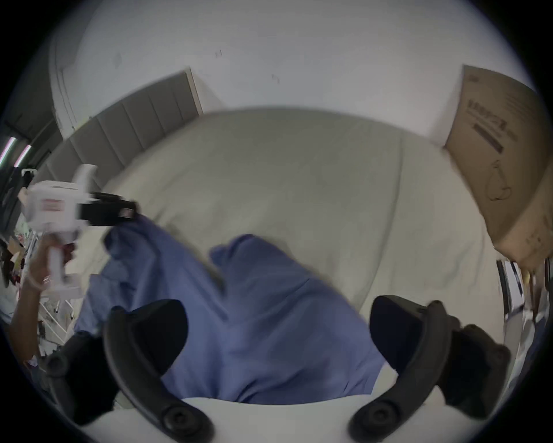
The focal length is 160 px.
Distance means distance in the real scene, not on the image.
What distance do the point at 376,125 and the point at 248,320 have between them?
744 millimetres

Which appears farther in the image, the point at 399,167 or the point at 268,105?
the point at 268,105

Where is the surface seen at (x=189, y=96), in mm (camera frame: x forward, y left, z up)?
(729, 545, 785)

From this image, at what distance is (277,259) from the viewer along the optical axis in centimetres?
19.8

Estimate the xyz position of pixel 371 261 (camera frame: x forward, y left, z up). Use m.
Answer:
(0.199, -0.131, -0.054)

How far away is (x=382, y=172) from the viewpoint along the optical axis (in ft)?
1.03

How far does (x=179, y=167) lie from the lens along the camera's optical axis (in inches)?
15.82

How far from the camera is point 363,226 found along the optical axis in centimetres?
23.4

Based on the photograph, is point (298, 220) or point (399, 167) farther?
point (399, 167)

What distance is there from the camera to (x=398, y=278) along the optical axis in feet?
0.58

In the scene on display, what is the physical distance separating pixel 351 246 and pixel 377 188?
0.15m

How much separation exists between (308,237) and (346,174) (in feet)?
0.58

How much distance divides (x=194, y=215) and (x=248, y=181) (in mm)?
125

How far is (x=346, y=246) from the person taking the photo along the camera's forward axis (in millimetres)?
217

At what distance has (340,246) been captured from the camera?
21.8 centimetres

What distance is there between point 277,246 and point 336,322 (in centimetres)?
12.7

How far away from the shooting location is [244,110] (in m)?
0.70

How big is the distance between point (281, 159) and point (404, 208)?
11.10 inches

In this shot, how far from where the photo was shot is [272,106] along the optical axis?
27.53 inches

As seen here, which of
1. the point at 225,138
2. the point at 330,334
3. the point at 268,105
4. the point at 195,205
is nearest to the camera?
the point at 330,334

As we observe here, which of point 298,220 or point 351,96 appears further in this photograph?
point 351,96

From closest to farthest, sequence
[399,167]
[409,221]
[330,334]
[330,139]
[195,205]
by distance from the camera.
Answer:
[330,334] < [409,221] < [195,205] < [399,167] < [330,139]

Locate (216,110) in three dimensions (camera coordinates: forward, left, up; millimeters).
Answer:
(832, 376, 700)
